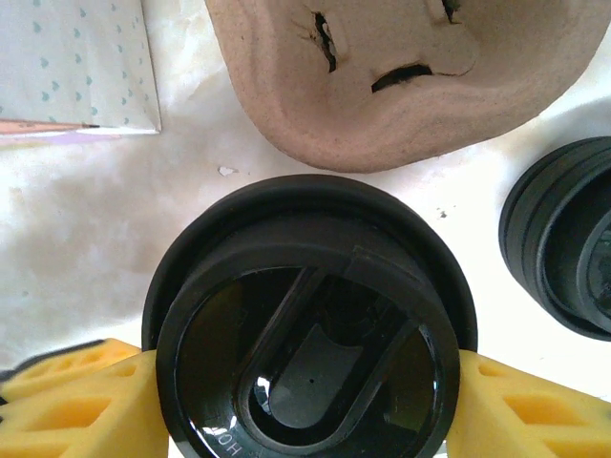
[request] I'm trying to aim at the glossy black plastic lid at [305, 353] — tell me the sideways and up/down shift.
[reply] 0.1 centimeters left and 1.1 centimeters up should do it.
